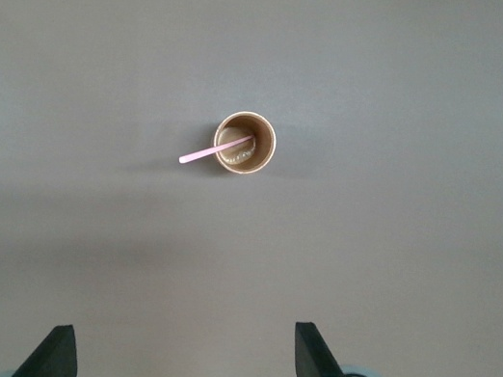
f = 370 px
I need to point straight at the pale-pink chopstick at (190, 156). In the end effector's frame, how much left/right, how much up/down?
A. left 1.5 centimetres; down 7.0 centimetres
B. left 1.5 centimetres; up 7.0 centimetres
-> B
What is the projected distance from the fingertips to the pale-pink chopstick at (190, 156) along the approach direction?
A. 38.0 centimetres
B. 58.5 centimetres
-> A
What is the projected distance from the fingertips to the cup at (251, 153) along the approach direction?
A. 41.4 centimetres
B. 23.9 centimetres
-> A
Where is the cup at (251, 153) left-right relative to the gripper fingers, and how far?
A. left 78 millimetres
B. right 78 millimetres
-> B
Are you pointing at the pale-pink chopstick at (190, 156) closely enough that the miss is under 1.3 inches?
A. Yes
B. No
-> B
